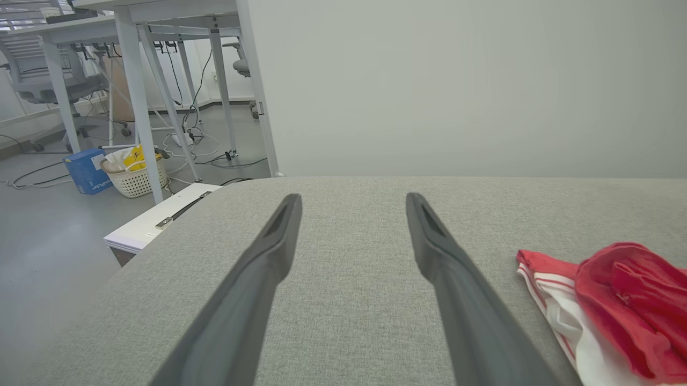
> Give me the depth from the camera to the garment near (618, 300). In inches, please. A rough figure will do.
8 in
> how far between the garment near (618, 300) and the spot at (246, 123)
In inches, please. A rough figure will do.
100 in
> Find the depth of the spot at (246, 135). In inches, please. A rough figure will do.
81 in
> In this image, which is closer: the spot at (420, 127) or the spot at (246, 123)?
the spot at (420, 127)
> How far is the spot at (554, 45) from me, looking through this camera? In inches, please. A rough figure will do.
21 in
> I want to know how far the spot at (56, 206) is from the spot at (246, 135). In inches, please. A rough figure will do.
47 in
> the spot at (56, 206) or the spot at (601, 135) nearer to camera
the spot at (601, 135)
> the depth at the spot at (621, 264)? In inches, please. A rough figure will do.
8 in
